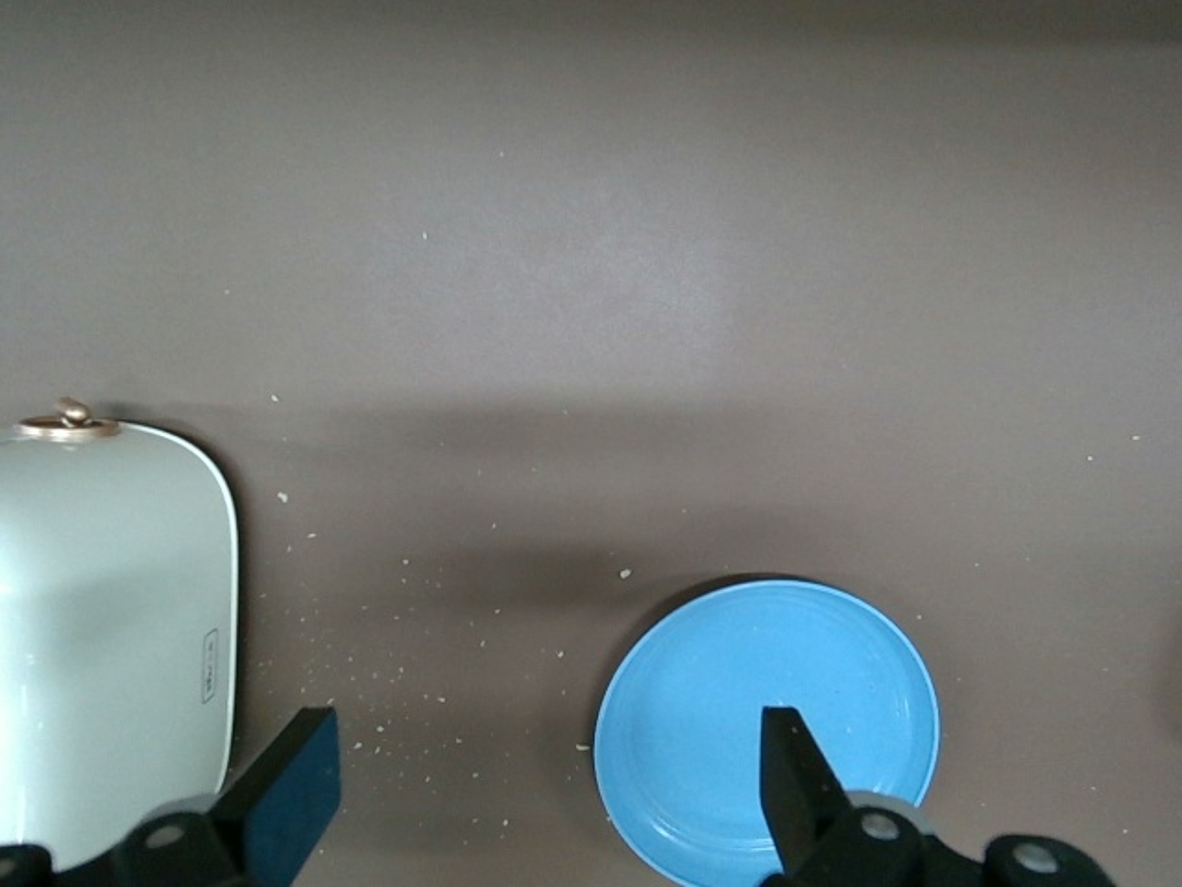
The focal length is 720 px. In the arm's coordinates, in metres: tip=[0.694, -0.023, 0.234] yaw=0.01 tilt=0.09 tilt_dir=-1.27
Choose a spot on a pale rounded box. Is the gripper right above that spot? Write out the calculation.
Pale rounded box: at (102, 627)
Going straight down, the gripper lands at: (567, 485)
Error right in the image: about -0.181 m
Error up in the image: about -0.023 m
Image right, in the arm's axes = (cos(yaw), sin(yaw)) = (cos(0.01), sin(0.01)) = (1.000, 0.010)
Image up, in the arm's axes = (-sin(yaw), cos(yaw)) = (-0.010, 1.000)
Move = error right * image right + error up * image up = -0.181 * (1.000, 0.010) + (-0.023) * (-0.010, 1.000) = (-0.181, -0.025) m
Target = tip + move = (0.694, -0.023) + (-0.181, -0.025) = (0.513, -0.048) m
Distance to move = sqrt((-0.181)^2 + (-0.025)^2) = 0.183 m
Lined up (within 0.02 m)? 0.183 >= 0.02, so no
